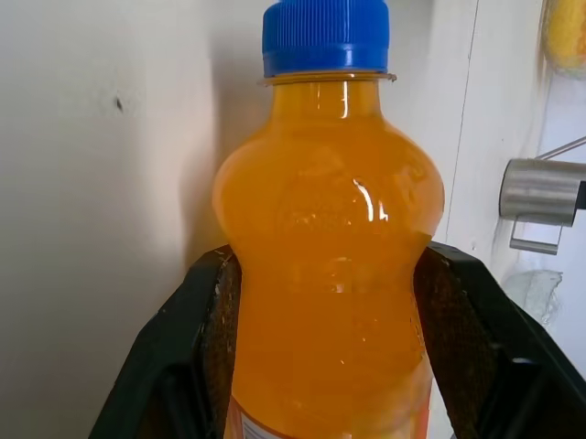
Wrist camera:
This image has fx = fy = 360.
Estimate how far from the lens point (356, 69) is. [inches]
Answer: 2.9 inches
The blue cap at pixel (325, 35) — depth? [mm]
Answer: 72 millimetres
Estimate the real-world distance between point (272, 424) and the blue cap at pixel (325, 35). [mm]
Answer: 93 millimetres
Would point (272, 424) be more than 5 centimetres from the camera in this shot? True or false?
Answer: True
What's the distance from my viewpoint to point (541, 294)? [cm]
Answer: 55.6 centimetres
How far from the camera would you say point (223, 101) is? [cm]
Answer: 10.1 centimetres
